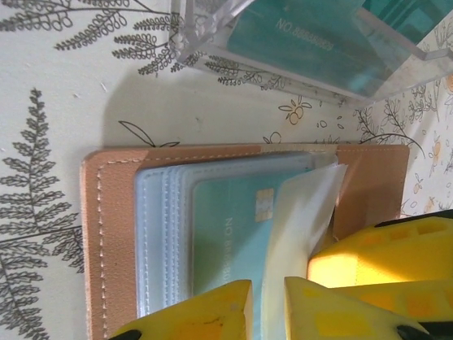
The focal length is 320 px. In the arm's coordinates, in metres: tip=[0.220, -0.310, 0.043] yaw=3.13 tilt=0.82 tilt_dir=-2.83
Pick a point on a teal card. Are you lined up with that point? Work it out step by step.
Teal card: pixel (232, 226)
Where the gripper would land, going straight down: (239, 277)
Error right in the image ≈ -0.002 m
Error up in the image ≈ 0.018 m
Image right, in the arm's axes = (cos(yaw), sin(yaw)) = (cos(3.13), sin(3.13)) = (-1.000, 0.012)
Image up, in the arm's axes = (-sin(yaw), cos(yaw)) = (-0.012, -1.000)
Move = error right * image right + error up * image up = -0.002 * (-1.000, 0.012) + 0.018 * (-0.012, -1.000) = (0.002, -0.018) m
New position = tip + move = (0.220, -0.310) + (0.002, -0.018) = (0.222, -0.328) m
Distance to move = sqrt(0.002^2 + (-0.018)^2) = 0.018 m
Lined up (within 0.02 m)? 0.018 < 0.02, so yes
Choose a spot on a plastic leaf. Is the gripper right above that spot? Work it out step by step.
Plastic leaf: pixel (301, 219)
Where the gripper would land, going straight down: (239, 277)
Error right in the image ≈ 0.032 m
Error up in the image ≈ 0.011 m
Image right, in the arm's axes = (cos(yaw), sin(yaw)) = (cos(3.13), sin(3.13)) = (-1.000, 0.012)
Image up, in the arm's axes = (-sin(yaw), cos(yaw)) = (-0.012, -1.000)
Move = error right * image right + error up * image up = 0.032 * (-1.000, 0.012) + 0.011 * (-0.012, -1.000) = (-0.032, -0.011) m
New position = tip + move = (0.220, -0.310) + (-0.032, -0.011) = (0.188, -0.321) m
Distance to move = sqrt((-0.032)^2 + (-0.011)^2) = 0.034 m
Lined up (within 0.02 m)? 0.034 >= 0.02, so no
